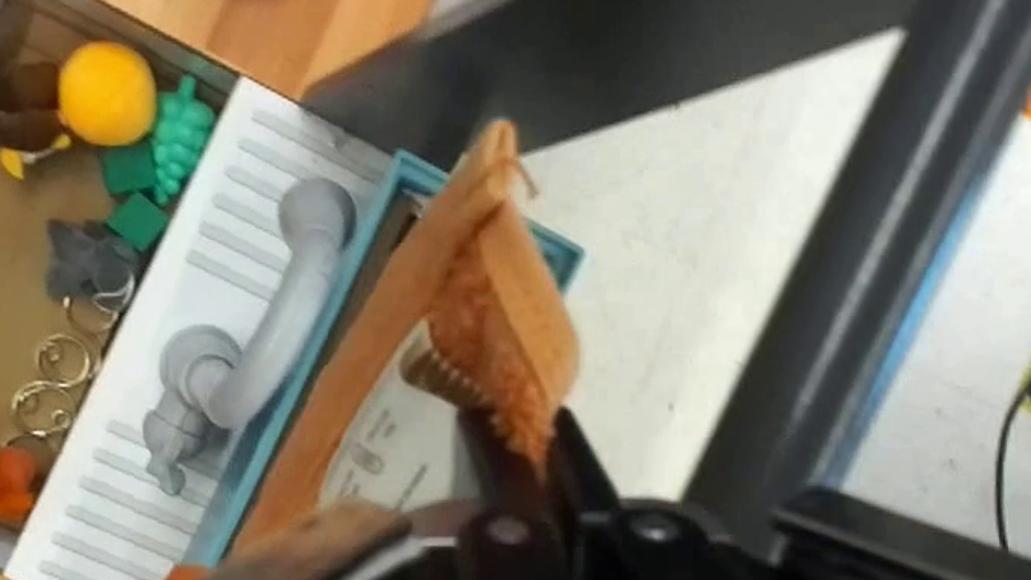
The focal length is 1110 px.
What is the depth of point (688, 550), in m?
0.123
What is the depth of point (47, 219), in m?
0.691
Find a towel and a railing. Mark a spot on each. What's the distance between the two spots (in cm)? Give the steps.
Towel: pixel (504, 299), depth ≈ 16.1 cm
Railing: pixel (916, 178), depth ≈ 18.0 cm
Offset in the image plane ≈ 7.2 cm
Depth offset = 18.0 − 16.1 = 1.9 cm
Straight-line distance = √(offset in the image plane² + depth offset²) = √(7.2² + 1.9²) = 7.4 cm
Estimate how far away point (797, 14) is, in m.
0.273
